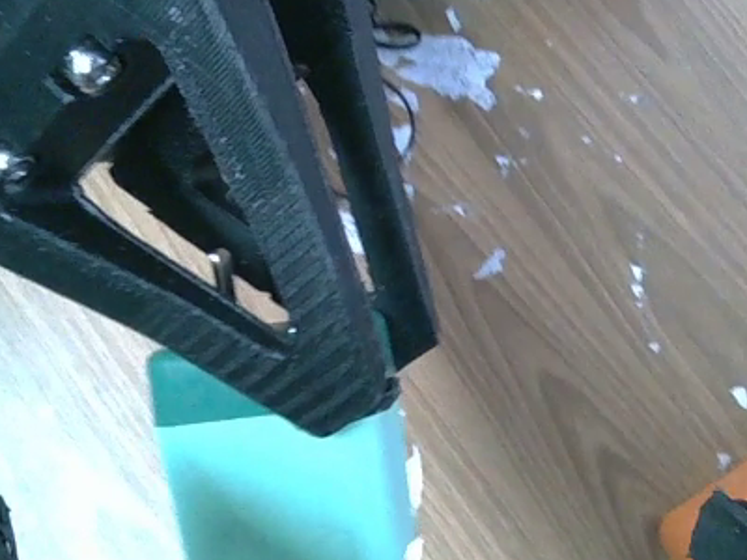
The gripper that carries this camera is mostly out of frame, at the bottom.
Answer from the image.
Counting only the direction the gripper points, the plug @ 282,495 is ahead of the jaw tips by 2.4cm.
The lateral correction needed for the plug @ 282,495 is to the left.
